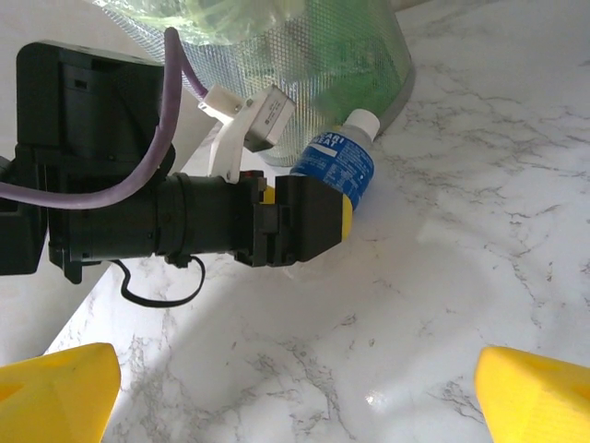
The photo places point [500, 137] at a depth of 28.7 cm.
Of point [182, 235] and point [89, 73], the one farther from the camera is point [182, 235].
The camera is separated from point [301, 21] by 28.1 cm.
Weighing point [570, 341] against point [445, 305] for camera distance, the nearer is point [570, 341].
The depth of point [231, 215] is 23.9 cm.
Measured in 3D, the distance from point [500, 137] to point [231, 215] is 22.0 cm.
